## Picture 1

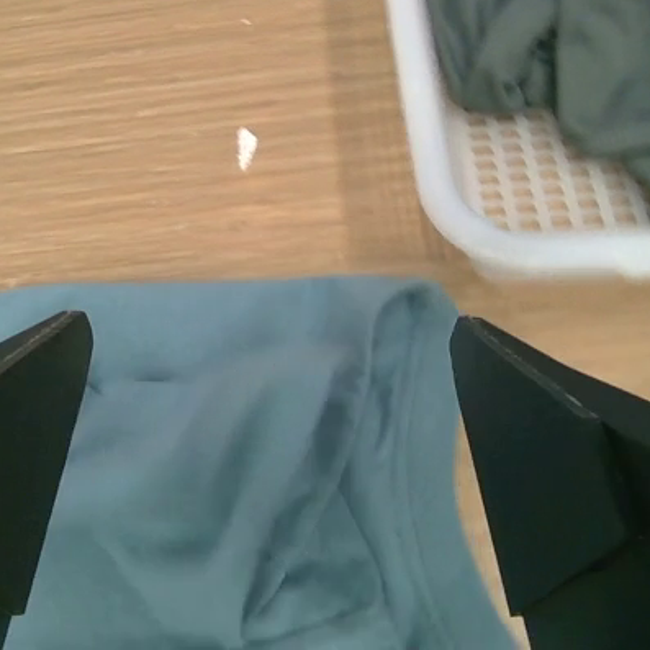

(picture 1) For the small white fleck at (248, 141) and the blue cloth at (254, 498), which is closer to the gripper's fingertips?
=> blue cloth
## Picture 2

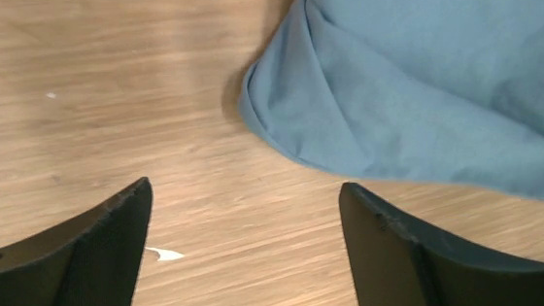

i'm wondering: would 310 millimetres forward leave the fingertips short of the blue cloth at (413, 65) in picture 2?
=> no
